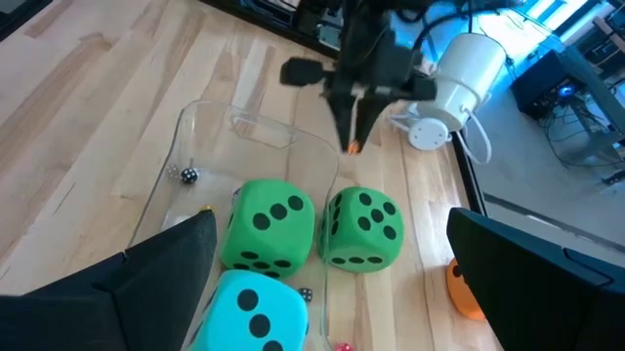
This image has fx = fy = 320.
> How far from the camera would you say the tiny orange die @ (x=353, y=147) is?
The depth is 15.6 inches.
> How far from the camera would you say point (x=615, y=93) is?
The depth is 112.3 inches.
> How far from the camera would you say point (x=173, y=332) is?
The depth is 3.1 inches.
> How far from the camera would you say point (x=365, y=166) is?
The depth is 20.5 inches.
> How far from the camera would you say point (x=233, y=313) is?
The depth is 9.6 inches.
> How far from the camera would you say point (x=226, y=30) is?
The depth is 22.3 inches.
